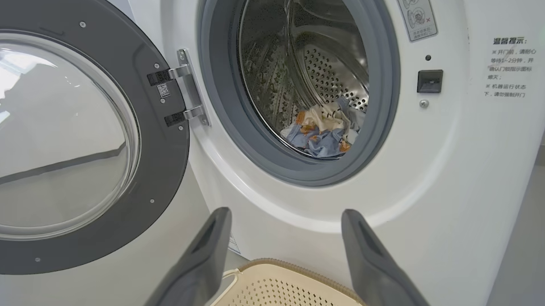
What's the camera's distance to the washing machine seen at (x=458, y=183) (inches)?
about 10.8 inches

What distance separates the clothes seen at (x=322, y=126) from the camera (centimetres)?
about 54.4 centimetres

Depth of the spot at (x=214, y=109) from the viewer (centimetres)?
about 50.7 centimetres

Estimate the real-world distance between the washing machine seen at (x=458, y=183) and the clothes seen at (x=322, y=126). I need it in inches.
about 11.7 inches

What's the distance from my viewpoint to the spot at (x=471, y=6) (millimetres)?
about 212 millimetres

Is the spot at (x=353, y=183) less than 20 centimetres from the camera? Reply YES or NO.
NO

